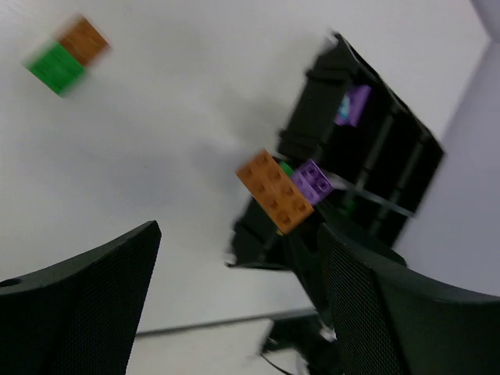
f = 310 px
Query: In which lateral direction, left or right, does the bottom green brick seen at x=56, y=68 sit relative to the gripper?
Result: left
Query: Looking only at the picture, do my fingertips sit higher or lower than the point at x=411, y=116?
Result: lower
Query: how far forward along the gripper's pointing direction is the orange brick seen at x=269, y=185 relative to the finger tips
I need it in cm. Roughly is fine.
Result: 7 cm
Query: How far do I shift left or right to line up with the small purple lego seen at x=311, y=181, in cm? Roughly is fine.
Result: 6 cm right
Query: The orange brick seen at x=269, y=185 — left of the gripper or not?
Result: no
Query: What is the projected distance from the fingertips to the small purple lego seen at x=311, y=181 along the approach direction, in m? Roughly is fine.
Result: 0.10 m
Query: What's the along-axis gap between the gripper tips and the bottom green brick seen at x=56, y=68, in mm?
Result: 147 mm
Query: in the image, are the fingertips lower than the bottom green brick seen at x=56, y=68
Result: yes
